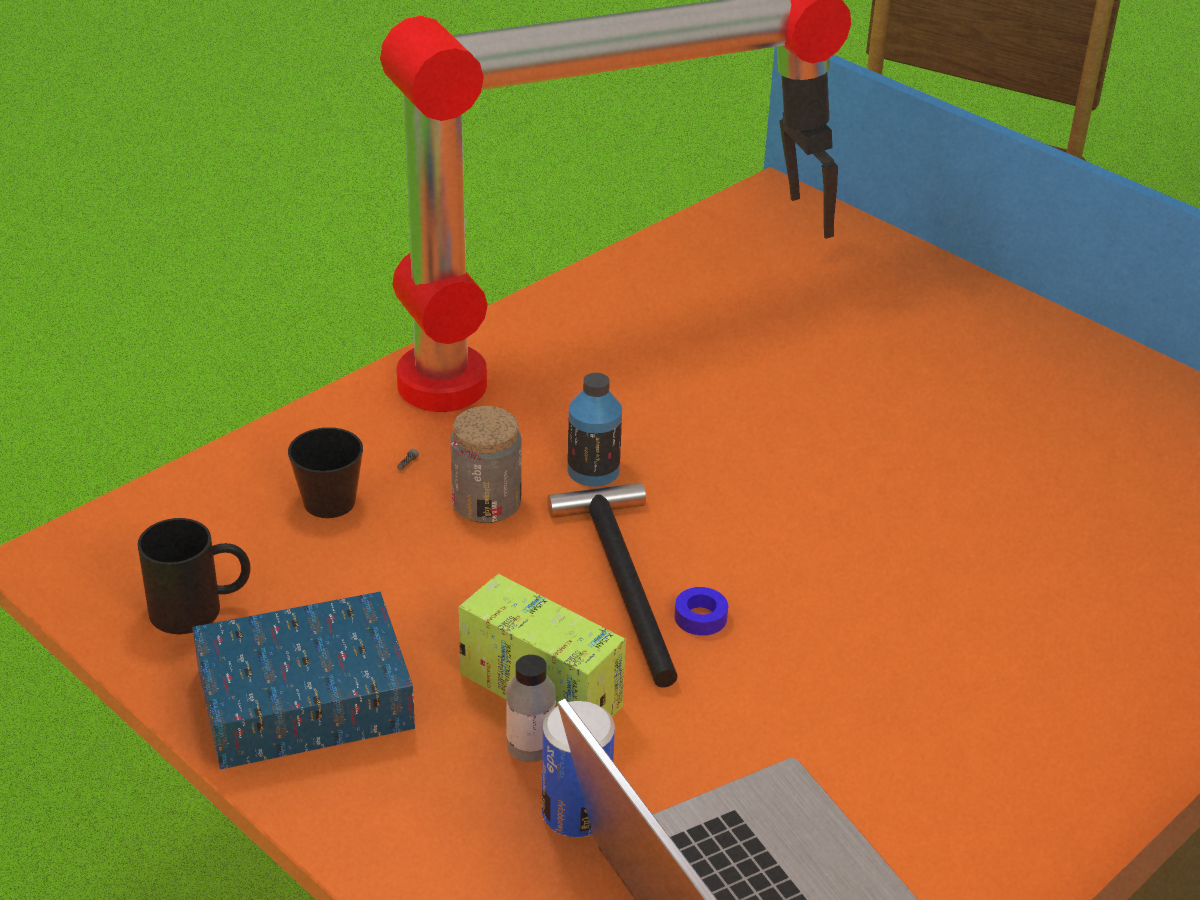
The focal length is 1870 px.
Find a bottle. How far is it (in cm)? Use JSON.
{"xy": [594, 433], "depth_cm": 214.0}
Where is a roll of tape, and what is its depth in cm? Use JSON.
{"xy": [701, 620], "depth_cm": 197.8}
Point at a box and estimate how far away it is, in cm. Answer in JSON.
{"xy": [303, 679], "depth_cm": 183.2}
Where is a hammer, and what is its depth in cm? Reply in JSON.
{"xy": [621, 565], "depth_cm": 203.7}
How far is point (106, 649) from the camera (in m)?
1.946
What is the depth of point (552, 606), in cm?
187.6
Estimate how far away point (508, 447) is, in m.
2.073
